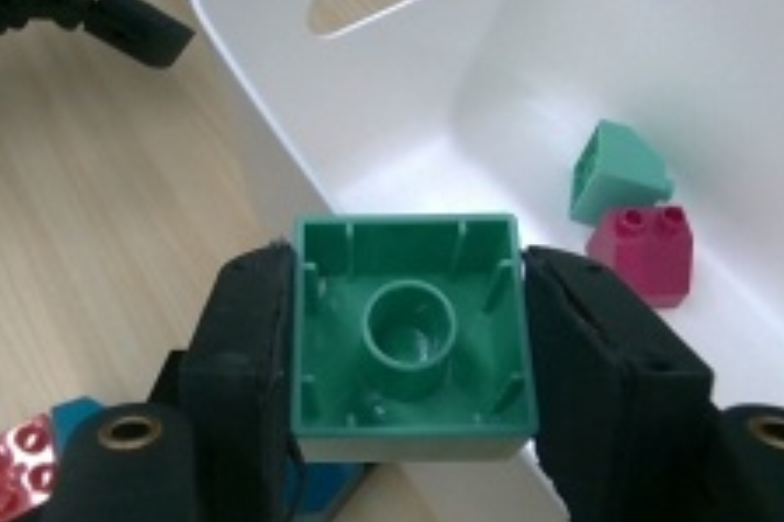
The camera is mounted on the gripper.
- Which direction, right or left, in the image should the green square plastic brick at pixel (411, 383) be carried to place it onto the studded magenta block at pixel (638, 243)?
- right
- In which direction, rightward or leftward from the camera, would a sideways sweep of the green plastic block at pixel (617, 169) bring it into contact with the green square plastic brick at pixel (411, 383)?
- leftward
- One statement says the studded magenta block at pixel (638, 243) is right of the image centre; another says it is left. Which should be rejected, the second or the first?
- the second
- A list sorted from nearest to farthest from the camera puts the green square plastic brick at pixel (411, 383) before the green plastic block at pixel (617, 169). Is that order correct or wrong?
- correct
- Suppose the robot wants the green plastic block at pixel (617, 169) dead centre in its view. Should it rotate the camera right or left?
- right
